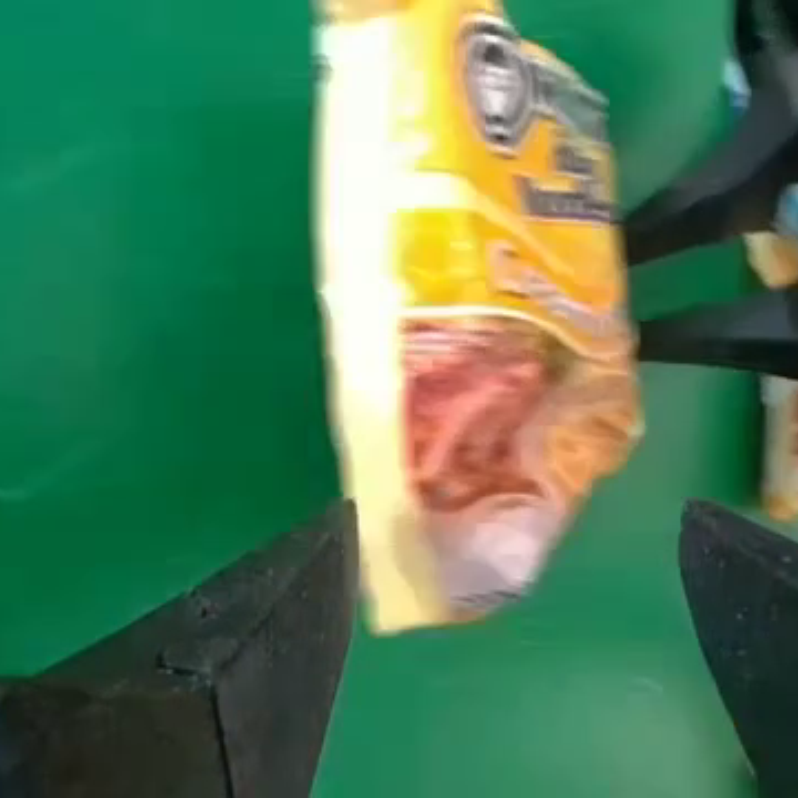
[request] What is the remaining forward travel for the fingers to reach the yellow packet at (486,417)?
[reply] 22 millimeters.
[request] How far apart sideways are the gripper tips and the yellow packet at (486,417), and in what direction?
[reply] Left: 5 millimeters.
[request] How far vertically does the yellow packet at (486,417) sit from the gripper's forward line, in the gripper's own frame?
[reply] Up: 10 millimeters.
